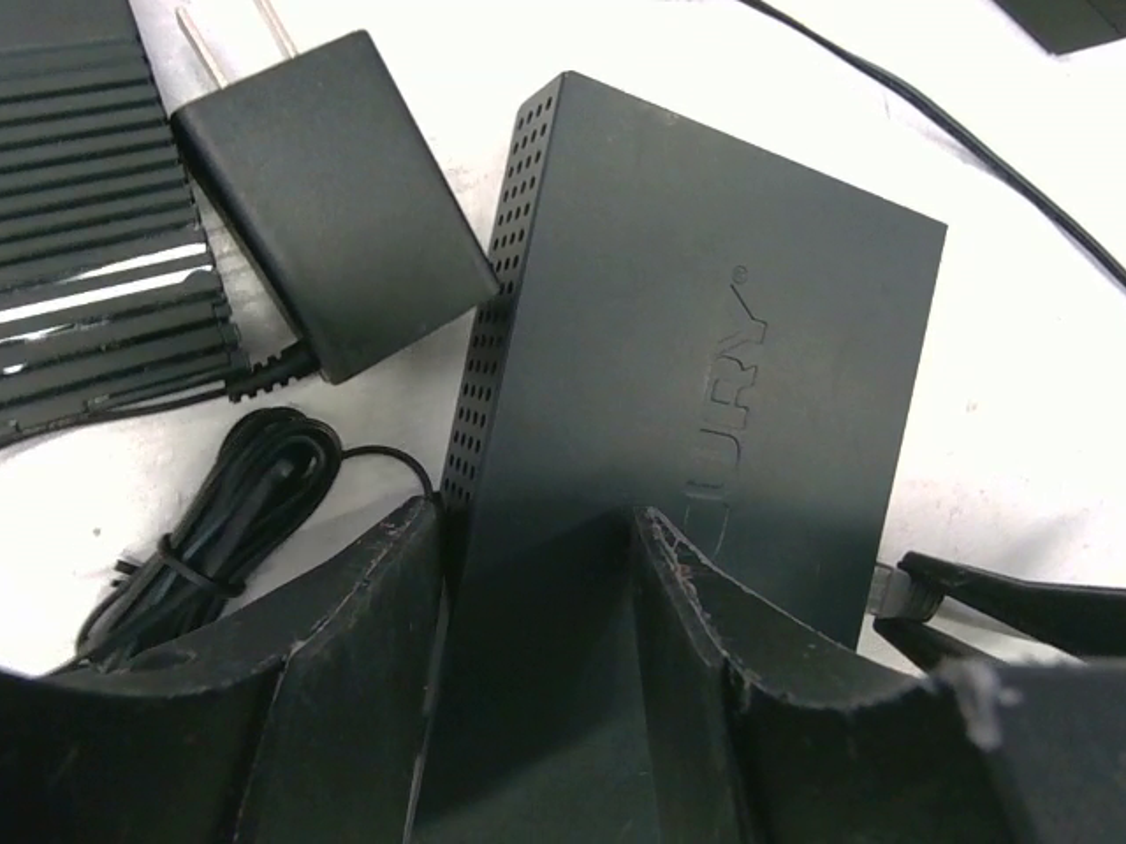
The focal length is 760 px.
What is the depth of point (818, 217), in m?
0.161
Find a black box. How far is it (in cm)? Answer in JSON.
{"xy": [699, 333], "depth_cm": 15.3}
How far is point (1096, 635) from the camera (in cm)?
14.8
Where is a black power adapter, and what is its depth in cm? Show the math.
Pixel: (315, 167)
Edge pixels: (260, 75), (389, 354)
Size in pixels = √((389 − 260)² + (354 − 75)²) = 307 px
True size ≈ 4.8 cm
Depth = focal length × true size ÷ size in pixels = 760 × 4.8 ÷ 307 = 11.9 cm
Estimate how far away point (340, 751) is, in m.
0.082
